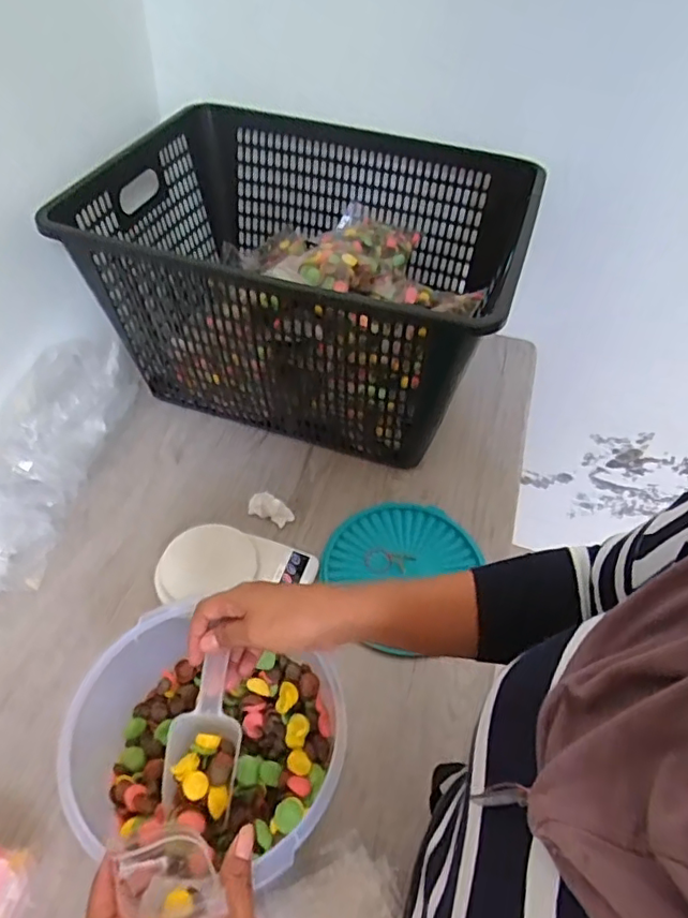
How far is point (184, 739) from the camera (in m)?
0.44
